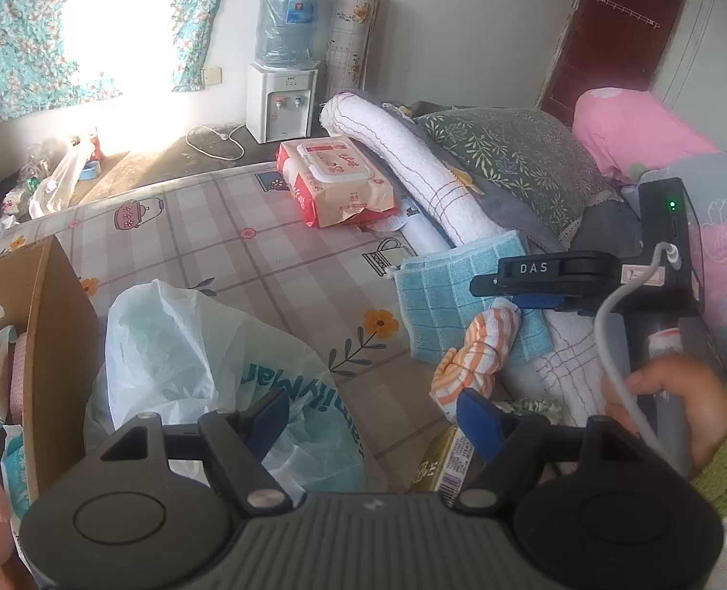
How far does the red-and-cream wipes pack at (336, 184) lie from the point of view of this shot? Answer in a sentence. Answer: The red-and-cream wipes pack at (336, 184) appears at a camera distance of 16.2 in.
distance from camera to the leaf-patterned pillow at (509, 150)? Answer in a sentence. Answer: The depth of the leaf-patterned pillow at (509, 150) is 18.4 in.
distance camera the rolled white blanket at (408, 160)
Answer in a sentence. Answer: The distance between the lens and the rolled white blanket at (408, 160) is 16.9 in.
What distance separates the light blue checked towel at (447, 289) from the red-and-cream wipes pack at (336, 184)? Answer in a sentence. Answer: The light blue checked towel at (447, 289) and the red-and-cream wipes pack at (336, 184) sit about 7.2 in from each other.
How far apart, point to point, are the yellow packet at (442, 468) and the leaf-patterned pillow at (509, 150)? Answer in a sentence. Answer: In the real scene, the yellow packet at (442, 468) and the leaf-patterned pillow at (509, 150) are separated by 17.5 in, point to point.
